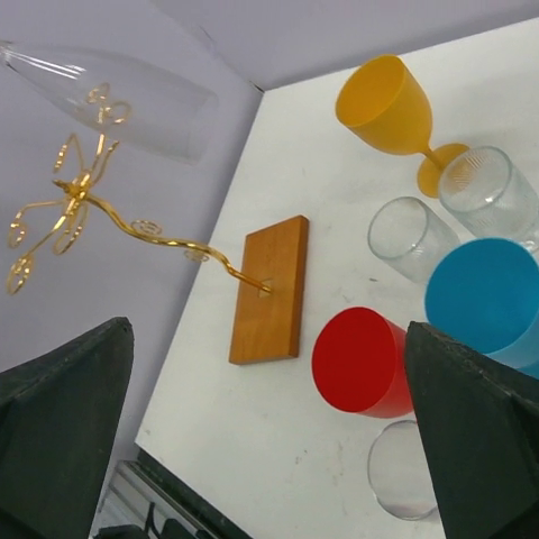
How far is the yellow goblet seen at (384, 111) laterally from where the fingertips are (millimeters)? Use a full sentence.
Measured sideways from the fingers, the position of the yellow goblet seen at (384, 111) is 106 millimeters to the right.

How far is the yellow goblet seen at (384, 111) in front of your fingers, counting only the direction they point (millimeters)? Use a full sentence.
The yellow goblet seen at (384, 111) lies ahead of the gripper tips, along the gripper axis, by 331 millimeters.

